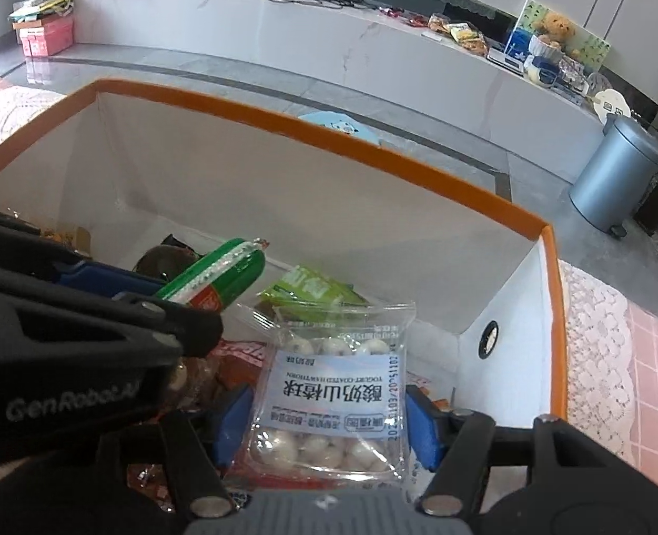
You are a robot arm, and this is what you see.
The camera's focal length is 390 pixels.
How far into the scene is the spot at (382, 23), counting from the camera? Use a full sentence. The spot at (382, 23) lies at roughly 1.226 meters from the camera.
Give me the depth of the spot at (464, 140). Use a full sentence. The distance between the lens and the spot at (464, 140) is 1.363 meters.
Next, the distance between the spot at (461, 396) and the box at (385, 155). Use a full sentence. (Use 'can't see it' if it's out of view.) The segment joining the spot at (461, 396) and the box at (385, 155) has a length of 0.149 meters.
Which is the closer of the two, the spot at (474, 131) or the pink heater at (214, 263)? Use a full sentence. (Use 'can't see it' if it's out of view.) can't see it
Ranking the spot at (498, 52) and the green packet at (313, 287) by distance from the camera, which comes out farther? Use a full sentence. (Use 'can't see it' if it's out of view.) Ranking the spot at (498, 52) and the green packet at (313, 287) by depth, the farther comes out as the spot at (498, 52).
